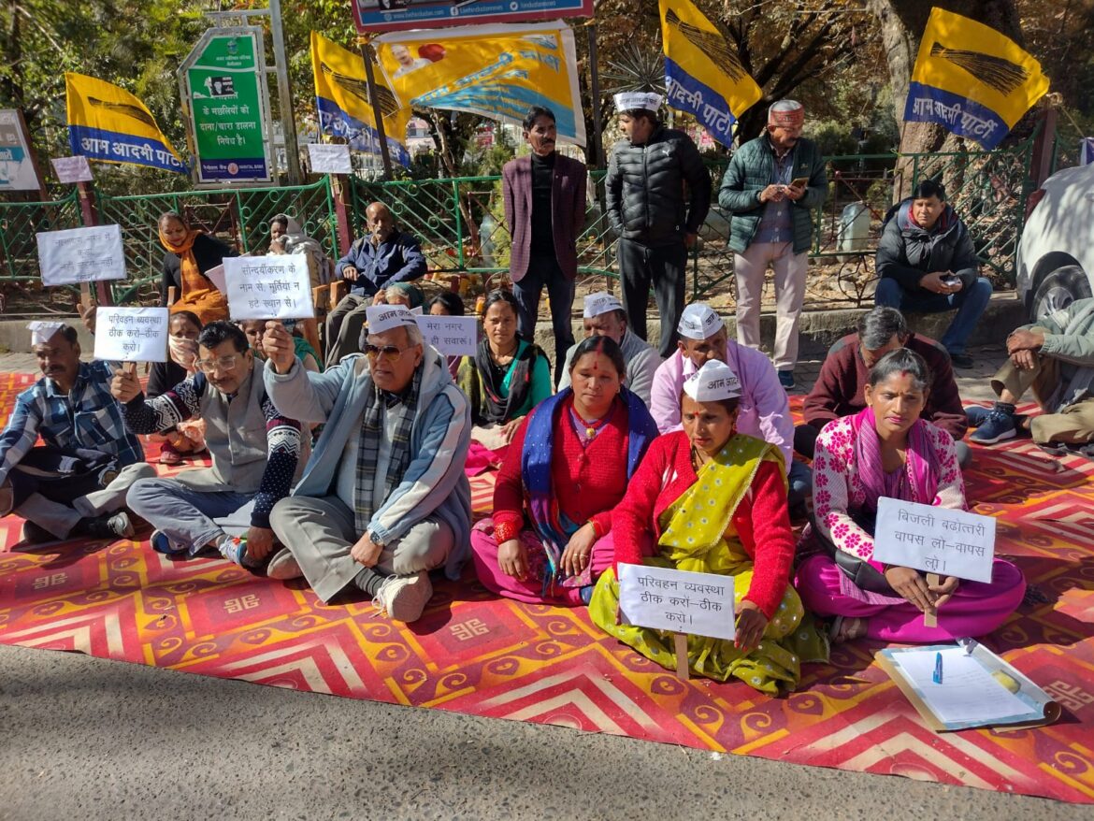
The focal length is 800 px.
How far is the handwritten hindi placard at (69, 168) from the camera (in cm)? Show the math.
Edge pixels: (54, 169), (90, 169)
Real size ≈ 32.3 cm
Apparent size = 90 − 54 = 36 px
Distance = focal length × real size / apparent size = 800 × 32.3 / 36 = 717.8 cm
